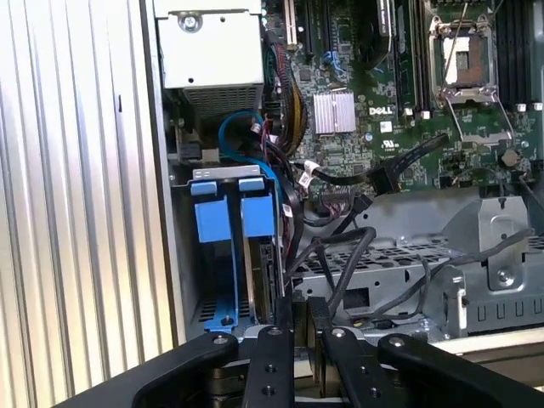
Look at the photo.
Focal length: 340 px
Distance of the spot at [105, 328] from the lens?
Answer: 36.8 cm
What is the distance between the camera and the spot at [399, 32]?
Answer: 34.8 cm
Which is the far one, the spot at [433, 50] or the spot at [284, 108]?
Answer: the spot at [433, 50]
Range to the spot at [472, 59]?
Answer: 37.1 cm
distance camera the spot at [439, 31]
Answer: 36.4 cm
